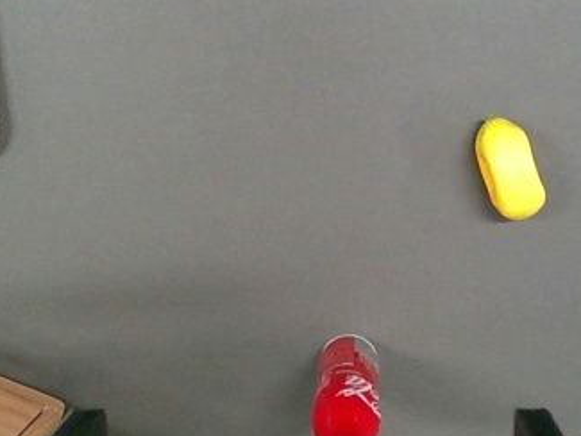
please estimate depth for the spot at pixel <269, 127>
Somewhere near 59.0 centimetres.
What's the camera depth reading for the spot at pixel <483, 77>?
It's about 56.5 centimetres away.
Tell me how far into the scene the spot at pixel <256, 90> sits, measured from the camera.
Approximately 58.3 centimetres.
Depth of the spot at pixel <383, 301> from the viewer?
61.7 centimetres, roughly.
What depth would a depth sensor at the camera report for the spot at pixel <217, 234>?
The camera is 61.5 centimetres from the spot at pixel <217, 234>.
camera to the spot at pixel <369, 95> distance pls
Its depth is about 57.7 centimetres.
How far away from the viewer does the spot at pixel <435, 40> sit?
Roughly 56.1 centimetres from the viewpoint.
